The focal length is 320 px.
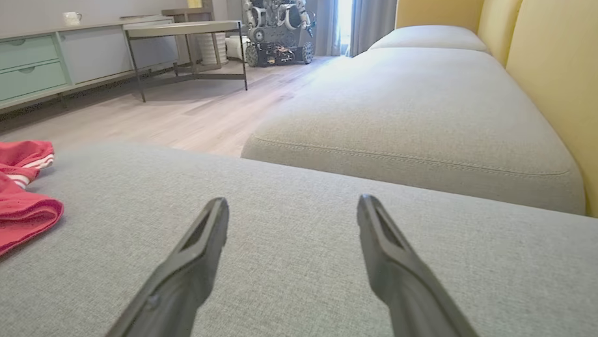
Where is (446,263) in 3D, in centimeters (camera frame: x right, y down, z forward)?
(10.2, 6.6, 22.1)

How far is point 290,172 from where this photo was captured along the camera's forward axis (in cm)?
37.6

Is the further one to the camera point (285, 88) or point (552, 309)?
point (285, 88)

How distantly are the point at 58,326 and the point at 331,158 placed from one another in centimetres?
42.1

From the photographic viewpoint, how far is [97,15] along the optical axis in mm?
2371

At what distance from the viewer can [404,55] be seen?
1.194 meters

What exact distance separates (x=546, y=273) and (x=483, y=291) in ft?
0.176

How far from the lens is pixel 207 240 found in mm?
87

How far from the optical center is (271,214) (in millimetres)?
285

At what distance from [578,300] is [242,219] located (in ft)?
0.782

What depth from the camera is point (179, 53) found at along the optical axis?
2.819 m

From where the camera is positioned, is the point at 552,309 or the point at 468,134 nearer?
the point at 552,309

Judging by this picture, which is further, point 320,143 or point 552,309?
point 320,143

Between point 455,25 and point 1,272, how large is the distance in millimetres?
2762

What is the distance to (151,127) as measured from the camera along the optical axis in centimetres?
166.8

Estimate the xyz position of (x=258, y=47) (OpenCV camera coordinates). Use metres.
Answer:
(-0.403, -1.193, 3.215)

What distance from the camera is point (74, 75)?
1977 millimetres

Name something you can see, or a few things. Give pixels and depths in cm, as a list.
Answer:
- TV cabinet (2, 70): 162.5 cm
